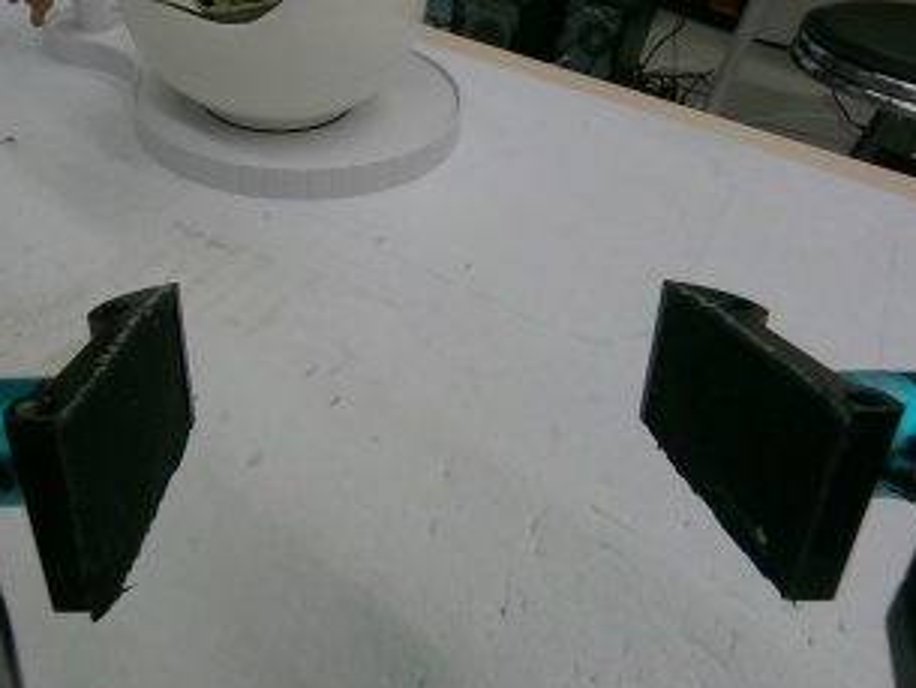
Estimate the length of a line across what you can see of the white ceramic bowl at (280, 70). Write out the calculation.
Physical size ≈ 10.9 cm
Opposite edges: (145, 64), (400, 64)
Apparent size = 400 − 145 = 255 px
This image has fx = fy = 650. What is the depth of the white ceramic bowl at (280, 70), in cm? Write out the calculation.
Distance from the camera = focal length × physical size / apparent size = 650 × 10.9 / 255 = 27.8 cm
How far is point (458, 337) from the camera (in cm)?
23.0
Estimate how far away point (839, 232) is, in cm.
29.4
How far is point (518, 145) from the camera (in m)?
0.33
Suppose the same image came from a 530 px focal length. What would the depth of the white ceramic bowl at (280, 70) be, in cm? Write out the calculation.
Distance from the camera = focal length × physical size / apparent size = 530 × 10.9 / 255 = 22.7 cm
